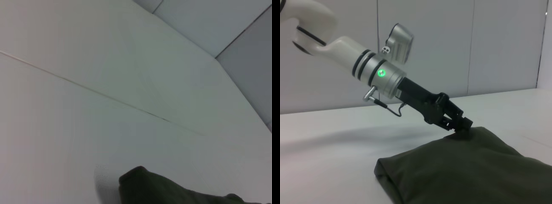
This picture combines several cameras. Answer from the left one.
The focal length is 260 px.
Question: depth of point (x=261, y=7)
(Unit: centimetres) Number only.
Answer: 96.8

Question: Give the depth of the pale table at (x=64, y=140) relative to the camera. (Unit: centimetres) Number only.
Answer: 24.7

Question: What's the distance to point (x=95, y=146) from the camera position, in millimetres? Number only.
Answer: 268

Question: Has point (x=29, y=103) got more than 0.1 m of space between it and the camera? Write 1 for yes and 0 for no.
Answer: 1

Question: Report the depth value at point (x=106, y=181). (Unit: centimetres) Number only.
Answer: 24.5

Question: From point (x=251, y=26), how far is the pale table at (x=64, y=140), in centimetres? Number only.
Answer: 98.4

